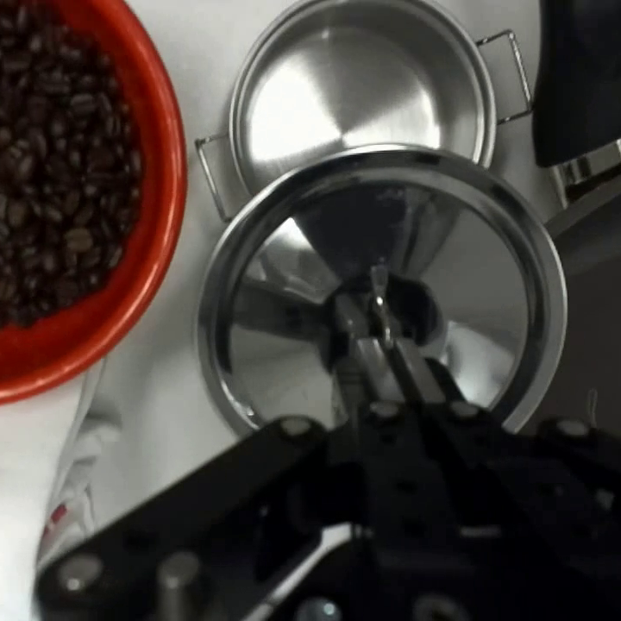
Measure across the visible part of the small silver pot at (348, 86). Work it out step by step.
True size ≈ 9.7 cm
Opposite edges: (228, 118), (485, 64)
Size in pixels = √((485 − 228)² + (118 − 64)²) = 263 px
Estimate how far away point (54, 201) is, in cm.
24.3
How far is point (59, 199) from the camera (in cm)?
24.3
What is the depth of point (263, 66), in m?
0.244
